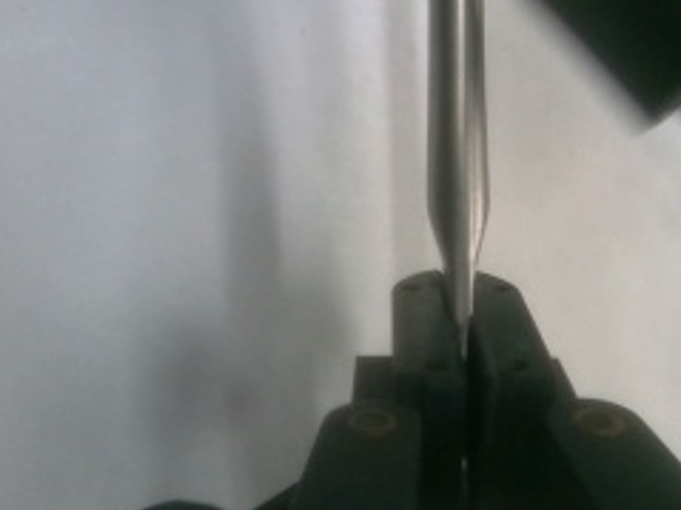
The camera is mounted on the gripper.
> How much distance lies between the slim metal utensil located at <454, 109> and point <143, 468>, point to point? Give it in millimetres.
74 mm
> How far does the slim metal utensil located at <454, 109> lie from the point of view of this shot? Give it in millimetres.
89 mm
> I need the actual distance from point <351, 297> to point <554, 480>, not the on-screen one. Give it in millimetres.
67 mm
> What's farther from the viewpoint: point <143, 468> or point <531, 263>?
point <531, 263>
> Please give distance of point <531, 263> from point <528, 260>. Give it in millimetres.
1 mm
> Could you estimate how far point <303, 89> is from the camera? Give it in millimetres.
132 mm
